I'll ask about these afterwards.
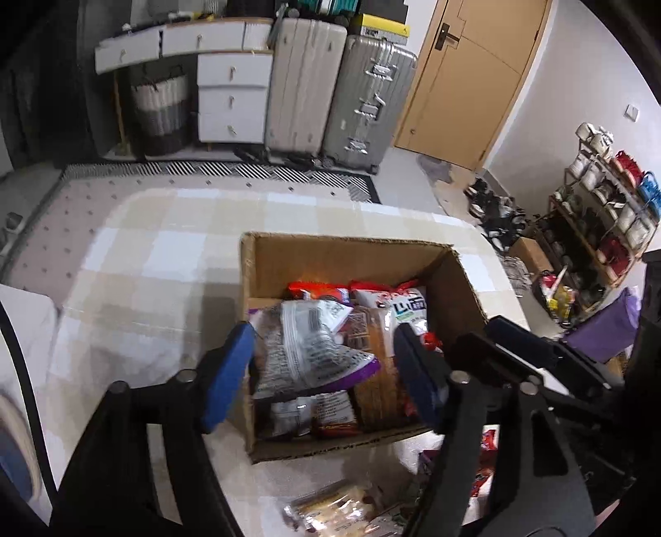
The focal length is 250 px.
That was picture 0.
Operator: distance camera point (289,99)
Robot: About 125.1 cm from the camera.
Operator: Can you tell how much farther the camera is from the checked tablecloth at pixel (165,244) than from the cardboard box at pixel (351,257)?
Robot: About 5.9 cm further away.
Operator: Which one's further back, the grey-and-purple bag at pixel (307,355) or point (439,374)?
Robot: Probably the grey-and-purple bag at pixel (307,355).
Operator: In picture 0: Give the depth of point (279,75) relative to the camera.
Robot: Approximately 111.8 cm.
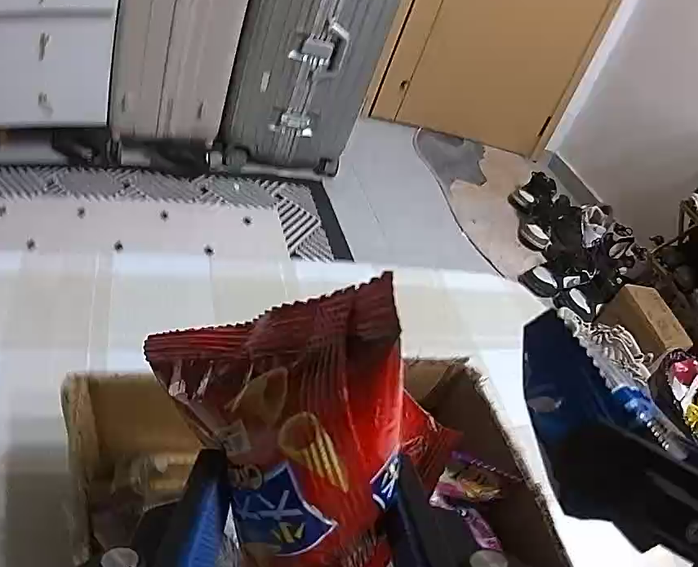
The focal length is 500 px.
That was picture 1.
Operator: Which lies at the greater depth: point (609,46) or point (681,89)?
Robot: Looks like point (609,46).
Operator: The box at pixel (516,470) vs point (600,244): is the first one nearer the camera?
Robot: Yes
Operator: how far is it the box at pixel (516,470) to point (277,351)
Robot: Around 19.9 cm, point to point.
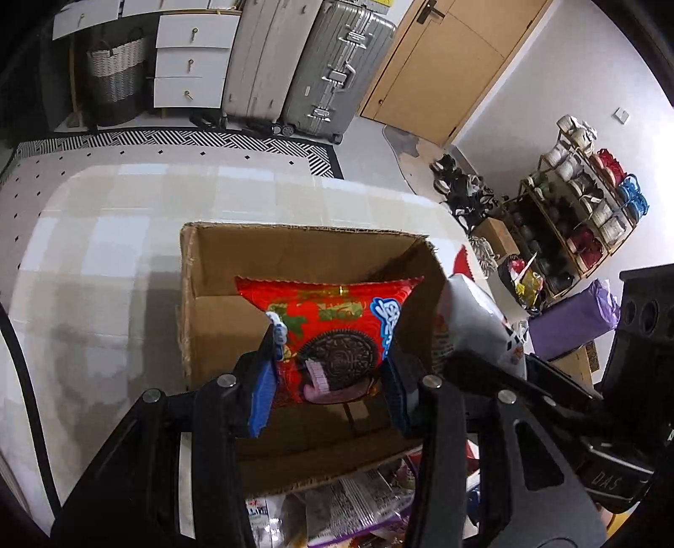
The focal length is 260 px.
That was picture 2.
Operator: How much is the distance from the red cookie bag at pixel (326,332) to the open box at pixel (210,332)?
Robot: approx 16.9 cm
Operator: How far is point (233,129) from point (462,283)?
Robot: I'd say 156.2 cm.
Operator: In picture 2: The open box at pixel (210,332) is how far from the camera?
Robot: Looks like 21.5 cm.
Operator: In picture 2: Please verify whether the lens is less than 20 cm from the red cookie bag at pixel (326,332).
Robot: Yes
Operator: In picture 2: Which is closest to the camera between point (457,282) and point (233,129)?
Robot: Point (457,282) is nearer.
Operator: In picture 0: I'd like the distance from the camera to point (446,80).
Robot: The depth is 160.4 cm.
